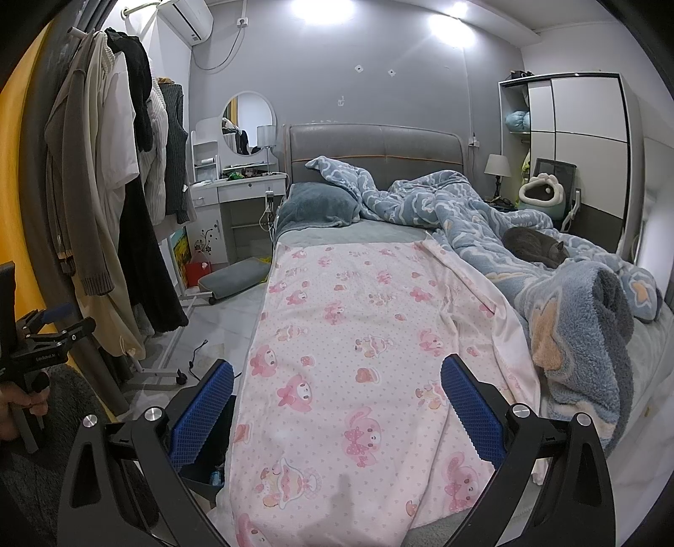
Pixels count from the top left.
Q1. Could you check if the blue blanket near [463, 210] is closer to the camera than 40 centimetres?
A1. nope

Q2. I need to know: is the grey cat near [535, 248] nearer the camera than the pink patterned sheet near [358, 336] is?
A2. nope

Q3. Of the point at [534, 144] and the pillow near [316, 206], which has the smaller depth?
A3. the pillow near [316, 206]

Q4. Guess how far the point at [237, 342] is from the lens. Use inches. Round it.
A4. about 43 inches

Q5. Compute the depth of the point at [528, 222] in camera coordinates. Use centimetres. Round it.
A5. about 106 centimetres

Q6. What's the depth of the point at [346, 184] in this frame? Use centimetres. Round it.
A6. about 136 centimetres

